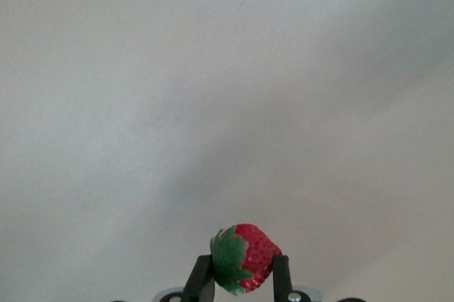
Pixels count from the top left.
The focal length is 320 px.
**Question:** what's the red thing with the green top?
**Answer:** a strawberry

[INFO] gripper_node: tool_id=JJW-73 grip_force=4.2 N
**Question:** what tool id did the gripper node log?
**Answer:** JJW-73

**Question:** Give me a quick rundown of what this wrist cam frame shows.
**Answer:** A red strawberry with a green leafy cap is held between two black gripper fingers at the bottom of the frame. Behind it is a plain, pale grey surface with soft shadows. Nothing else is clearly in view.

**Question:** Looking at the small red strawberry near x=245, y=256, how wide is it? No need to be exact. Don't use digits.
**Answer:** three centimetres

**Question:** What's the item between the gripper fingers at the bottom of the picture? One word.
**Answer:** Strawberry

